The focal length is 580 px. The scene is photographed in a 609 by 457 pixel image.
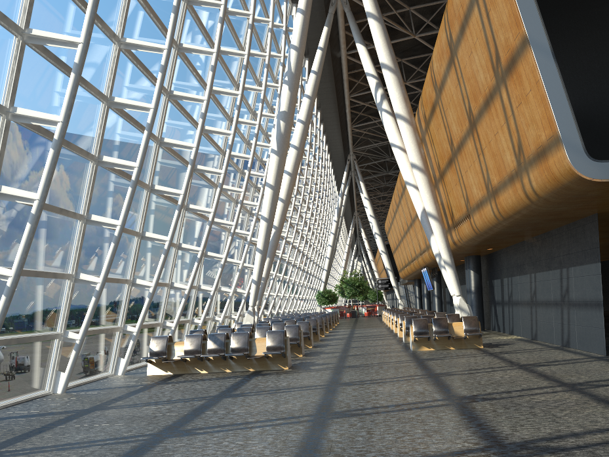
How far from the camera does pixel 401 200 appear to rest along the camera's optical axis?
3160 cm

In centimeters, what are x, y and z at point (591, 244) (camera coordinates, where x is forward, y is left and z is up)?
(1265, -628, -35)

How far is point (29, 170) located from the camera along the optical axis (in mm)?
9136

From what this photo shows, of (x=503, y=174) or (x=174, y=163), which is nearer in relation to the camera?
(x=503, y=174)

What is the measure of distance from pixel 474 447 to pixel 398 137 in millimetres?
18802

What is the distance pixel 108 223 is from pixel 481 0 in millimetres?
7837

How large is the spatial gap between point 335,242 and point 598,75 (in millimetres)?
41427

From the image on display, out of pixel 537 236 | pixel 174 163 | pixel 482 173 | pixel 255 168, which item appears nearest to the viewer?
pixel 482 173

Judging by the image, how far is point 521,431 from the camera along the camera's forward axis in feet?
18.8

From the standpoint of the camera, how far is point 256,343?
12.9 metres

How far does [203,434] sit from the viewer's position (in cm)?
637

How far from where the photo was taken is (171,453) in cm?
557

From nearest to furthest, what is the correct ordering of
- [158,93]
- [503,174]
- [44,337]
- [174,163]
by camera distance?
1. [44,337]
2. [158,93]
3. [503,174]
4. [174,163]

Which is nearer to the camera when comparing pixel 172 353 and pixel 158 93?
pixel 158 93

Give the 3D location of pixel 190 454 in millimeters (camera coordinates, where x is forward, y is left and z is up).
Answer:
(5482, 1125, -2218)

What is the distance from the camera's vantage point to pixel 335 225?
52.3 meters

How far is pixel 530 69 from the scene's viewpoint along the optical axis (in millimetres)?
9450

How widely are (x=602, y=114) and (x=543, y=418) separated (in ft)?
35.9

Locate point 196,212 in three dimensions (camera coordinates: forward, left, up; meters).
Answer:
(17.36, 3.21, 0.45)

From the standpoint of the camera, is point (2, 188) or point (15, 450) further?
point (2, 188)

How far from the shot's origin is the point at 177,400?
897cm

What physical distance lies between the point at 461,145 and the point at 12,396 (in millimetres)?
11648

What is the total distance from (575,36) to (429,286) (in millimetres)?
18219
